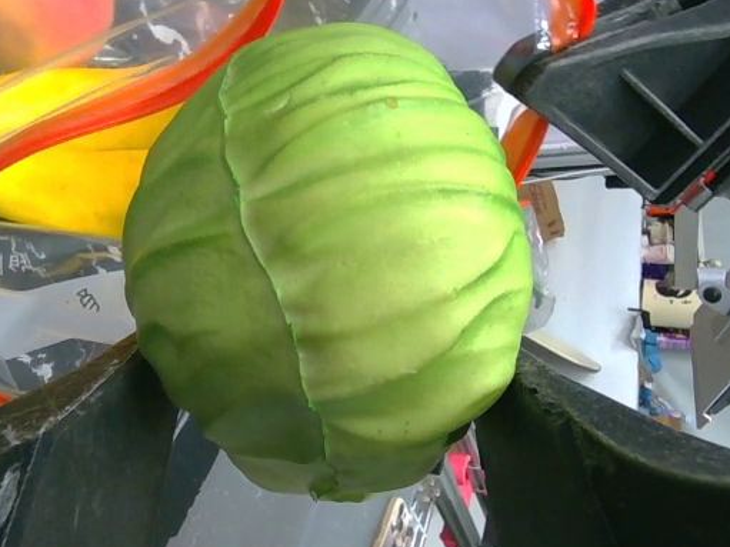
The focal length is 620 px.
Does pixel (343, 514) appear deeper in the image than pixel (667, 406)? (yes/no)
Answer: No.
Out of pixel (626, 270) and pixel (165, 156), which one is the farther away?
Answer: Pixel (626, 270).
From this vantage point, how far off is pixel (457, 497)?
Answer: About 89.5 centimeters.
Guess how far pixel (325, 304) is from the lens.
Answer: About 9.1 centimeters.
